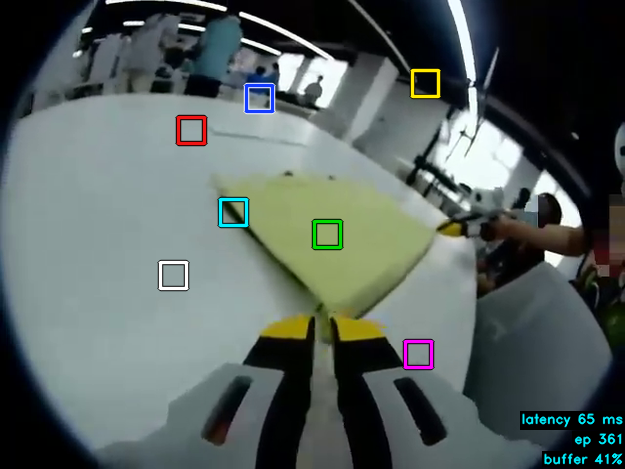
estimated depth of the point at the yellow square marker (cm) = 345.0
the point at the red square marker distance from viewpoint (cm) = 33.0
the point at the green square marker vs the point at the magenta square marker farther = point at the green square marker
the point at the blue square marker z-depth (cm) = 187.4
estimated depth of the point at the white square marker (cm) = 11.5
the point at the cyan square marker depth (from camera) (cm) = 19.8
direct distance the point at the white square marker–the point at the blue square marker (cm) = 236.5
